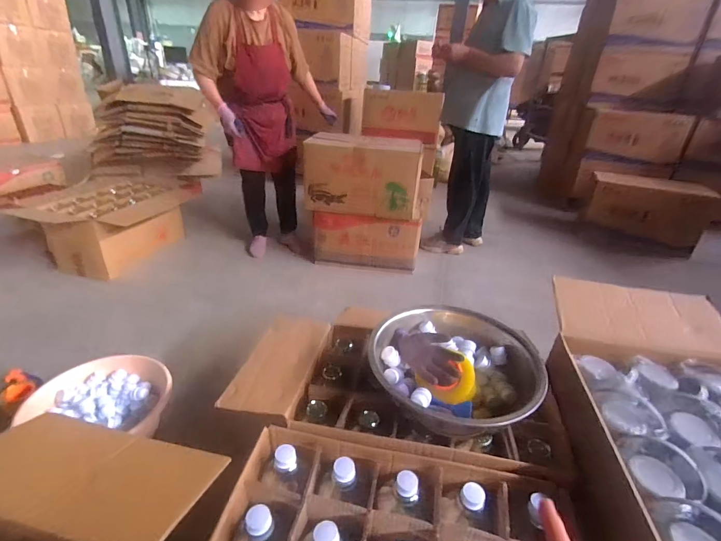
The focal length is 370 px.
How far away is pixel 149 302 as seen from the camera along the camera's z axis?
1754 mm

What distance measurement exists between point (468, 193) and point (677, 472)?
5.950ft

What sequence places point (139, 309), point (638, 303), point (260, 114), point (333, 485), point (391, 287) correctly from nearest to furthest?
1. point (333, 485)
2. point (638, 303)
3. point (139, 309)
4. point (260, 114)
5. point (391, 287)

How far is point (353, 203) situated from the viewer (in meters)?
1.948

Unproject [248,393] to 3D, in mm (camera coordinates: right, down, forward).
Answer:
(-266, 290, 866)

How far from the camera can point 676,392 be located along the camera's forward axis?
32.59 inches

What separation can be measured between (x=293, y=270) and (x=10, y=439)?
4.938ft

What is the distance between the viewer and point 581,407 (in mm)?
783

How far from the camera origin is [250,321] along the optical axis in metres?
1.687

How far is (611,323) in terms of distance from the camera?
995mm

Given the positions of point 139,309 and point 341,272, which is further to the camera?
point 341,272

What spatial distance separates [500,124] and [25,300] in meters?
2.596

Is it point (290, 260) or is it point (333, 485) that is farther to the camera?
point (290, 260)

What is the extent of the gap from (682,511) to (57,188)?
2.991 m

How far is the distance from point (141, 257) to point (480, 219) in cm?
212.0

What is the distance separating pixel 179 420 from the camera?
3.903 ft

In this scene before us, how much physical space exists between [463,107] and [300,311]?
57.85 inches

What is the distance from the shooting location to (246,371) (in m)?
0.943

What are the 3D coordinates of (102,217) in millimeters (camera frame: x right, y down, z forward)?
(-1237, -255, 1759)

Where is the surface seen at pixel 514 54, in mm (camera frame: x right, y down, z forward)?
(771, -1079, 1829)

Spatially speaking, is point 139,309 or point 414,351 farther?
point 139,309

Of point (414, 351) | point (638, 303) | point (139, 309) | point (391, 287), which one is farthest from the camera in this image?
point (391, 287)

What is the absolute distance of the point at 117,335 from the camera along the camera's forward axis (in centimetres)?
156.4
